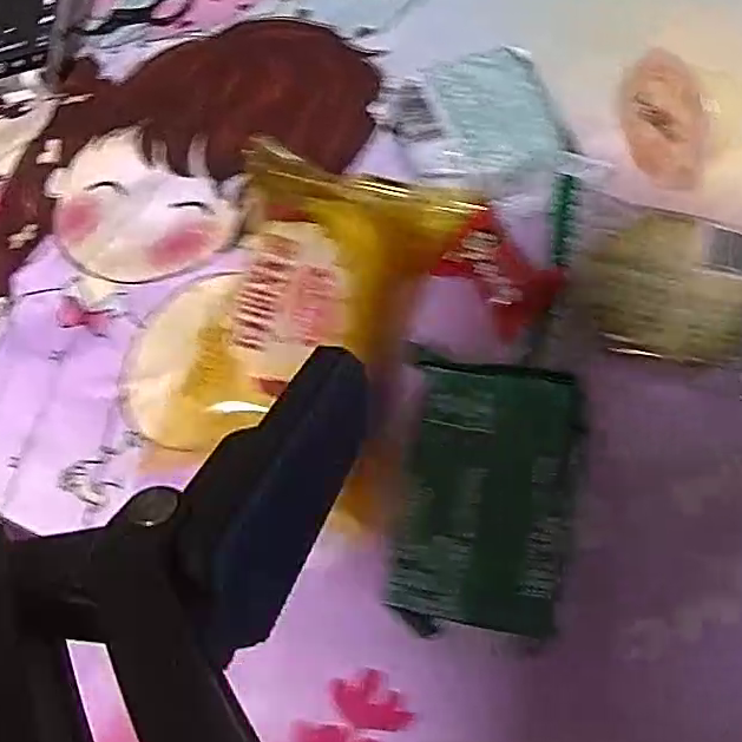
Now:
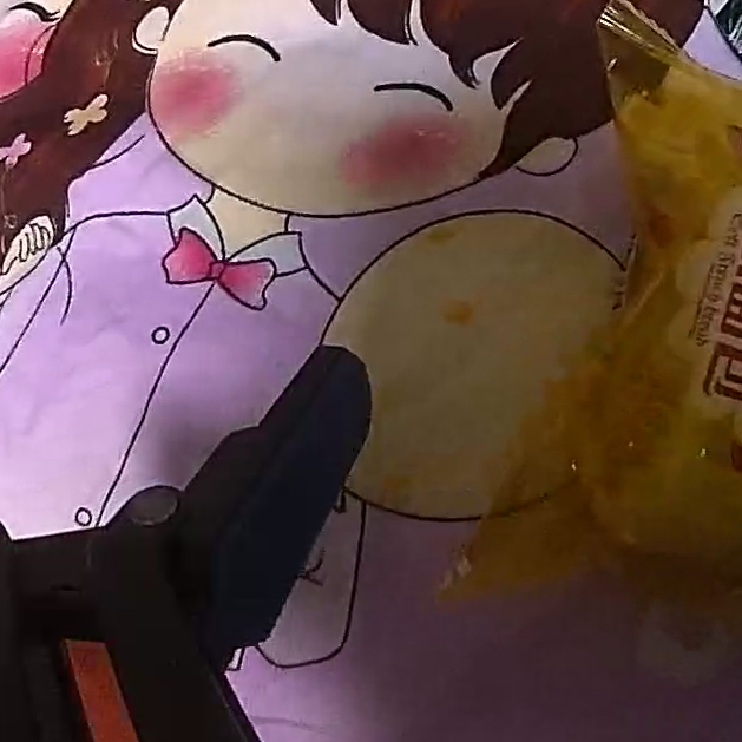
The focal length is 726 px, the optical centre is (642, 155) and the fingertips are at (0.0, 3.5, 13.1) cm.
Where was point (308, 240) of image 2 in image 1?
[130, 296]
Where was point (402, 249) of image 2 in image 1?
[176, 298]
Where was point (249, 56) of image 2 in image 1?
[107, 193]
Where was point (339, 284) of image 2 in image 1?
[143, 319]
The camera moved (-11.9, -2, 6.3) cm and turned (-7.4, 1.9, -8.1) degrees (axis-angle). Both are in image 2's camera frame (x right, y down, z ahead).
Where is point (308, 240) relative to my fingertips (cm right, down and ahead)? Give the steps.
Same point in image 1: (130, 296)
Lens distortion: too large to triangulate
Depth by eye ≈ 13.5 cm
Right of the camera ≈ -6.7 cm
Down from the camera ≈ 1.7 cm
Offset = (right, down, depth) − fingertips = (-6.7, 1.7, 13.5) − (0.0, 3.5, 13.1) = (-6.7, -1.8, 0.4) cm
Between the fingers? no
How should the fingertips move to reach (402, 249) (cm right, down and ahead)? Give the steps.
Same point in image 1: (176, 298)
Lens distortion: too large to triangulate
Depth by eye ≈ 13.8 cm
Right of the camera ≈ -4.8 cm
Down from the camera ≈ 1.9 cm
Offset = (right, down, depth) − fingertips = (-4.8, 1.9, 13.8) − (0.0, 3.5, 13.1) = (-4.8, -1.6, 0.7) cm
Between the fingers? maybe
